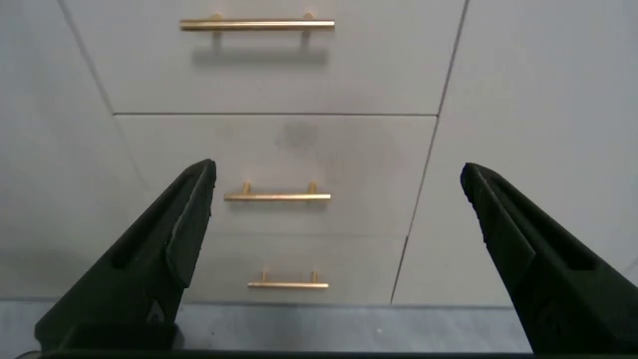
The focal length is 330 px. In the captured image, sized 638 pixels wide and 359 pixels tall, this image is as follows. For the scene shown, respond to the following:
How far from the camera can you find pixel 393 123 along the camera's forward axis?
39.6 centimetres

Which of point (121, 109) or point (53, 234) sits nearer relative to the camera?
point (121, 109)

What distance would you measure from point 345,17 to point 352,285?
53.9 centimetres

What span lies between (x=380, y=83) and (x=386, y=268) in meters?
0.400

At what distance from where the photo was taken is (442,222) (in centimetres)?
53.4

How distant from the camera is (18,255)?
0.634 metres

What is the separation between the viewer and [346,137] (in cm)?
41.1

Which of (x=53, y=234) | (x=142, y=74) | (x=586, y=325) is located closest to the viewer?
(x=586, y=325)

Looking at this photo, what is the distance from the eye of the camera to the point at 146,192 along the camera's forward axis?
488 mm

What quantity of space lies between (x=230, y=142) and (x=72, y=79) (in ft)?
0.602

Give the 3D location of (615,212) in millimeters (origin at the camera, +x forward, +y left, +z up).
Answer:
(519, -482, -55)

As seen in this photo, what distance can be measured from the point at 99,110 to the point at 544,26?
49.5 centimetres

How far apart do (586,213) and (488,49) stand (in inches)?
14.63

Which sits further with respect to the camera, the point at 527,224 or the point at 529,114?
the point at 529,114

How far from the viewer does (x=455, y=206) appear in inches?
19.96

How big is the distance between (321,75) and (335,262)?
38.4 centimetres

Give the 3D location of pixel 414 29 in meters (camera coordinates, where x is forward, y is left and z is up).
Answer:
(0.318, -0.095, 0.147)

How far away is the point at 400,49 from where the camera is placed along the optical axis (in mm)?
331

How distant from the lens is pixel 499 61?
342 millimetres

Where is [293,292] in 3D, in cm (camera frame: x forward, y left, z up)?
(72.2, 5.3, -25.4)

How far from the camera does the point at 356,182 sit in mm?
468

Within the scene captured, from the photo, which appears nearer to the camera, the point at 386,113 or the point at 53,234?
the point at 386,113

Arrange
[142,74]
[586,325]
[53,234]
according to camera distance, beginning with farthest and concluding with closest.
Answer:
[53,234] → [142,74] → [586,325]
